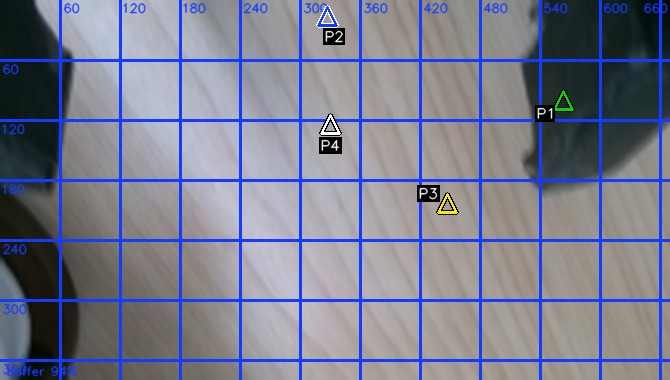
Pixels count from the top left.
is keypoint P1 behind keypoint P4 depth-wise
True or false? false
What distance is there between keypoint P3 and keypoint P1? 11.0 centimetres
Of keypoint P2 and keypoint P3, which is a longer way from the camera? keypoint P3
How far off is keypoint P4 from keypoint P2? 2.9 centimetres
